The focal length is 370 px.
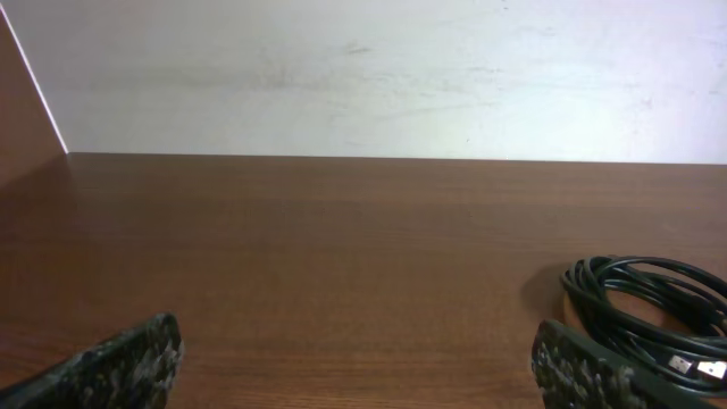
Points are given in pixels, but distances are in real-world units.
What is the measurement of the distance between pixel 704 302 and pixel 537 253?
0.457 ft

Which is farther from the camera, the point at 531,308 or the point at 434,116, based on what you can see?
the point at 434,116

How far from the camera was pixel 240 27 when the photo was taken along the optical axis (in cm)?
54.8

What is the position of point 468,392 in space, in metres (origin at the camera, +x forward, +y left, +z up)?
(0.265, -0.076, -0.135)

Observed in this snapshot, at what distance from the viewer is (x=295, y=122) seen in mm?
614

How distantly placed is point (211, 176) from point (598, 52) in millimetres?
609

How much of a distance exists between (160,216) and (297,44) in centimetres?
31.4

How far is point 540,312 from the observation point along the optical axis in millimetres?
329

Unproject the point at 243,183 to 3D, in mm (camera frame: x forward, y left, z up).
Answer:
(550, 180, 33)

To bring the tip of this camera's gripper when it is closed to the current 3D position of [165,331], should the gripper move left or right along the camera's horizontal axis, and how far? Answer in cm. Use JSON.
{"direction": "left", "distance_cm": 4.6}

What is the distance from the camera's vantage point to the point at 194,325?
318 millimetres

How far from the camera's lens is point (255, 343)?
30.2 cm

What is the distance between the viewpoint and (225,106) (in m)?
0.608

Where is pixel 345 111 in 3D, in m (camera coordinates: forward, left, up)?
(0.600, 0.029, 0.152)

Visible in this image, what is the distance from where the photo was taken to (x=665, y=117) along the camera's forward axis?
57.7 cm

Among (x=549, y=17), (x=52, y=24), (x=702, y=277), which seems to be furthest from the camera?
(x=52, y=24)

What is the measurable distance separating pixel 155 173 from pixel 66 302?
11.25 inches

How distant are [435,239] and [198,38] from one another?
46.5 centimetres

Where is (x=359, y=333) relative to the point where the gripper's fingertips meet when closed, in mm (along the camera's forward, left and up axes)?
(216, 3, -74)

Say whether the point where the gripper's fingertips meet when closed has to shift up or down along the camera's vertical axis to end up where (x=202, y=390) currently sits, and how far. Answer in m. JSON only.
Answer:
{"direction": "down", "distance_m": 0.101}

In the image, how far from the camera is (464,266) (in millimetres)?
386

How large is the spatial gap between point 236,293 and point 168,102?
418mm

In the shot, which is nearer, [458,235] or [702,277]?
[702,277]

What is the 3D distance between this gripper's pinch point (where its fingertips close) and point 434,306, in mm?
258

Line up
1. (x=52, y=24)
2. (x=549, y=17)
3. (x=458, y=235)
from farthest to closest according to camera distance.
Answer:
(x=52, y=24)
(x=549, y=17)
(x=458, y=235)

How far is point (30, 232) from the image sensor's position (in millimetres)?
441

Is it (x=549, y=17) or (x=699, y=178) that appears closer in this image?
(x=549, y=17)
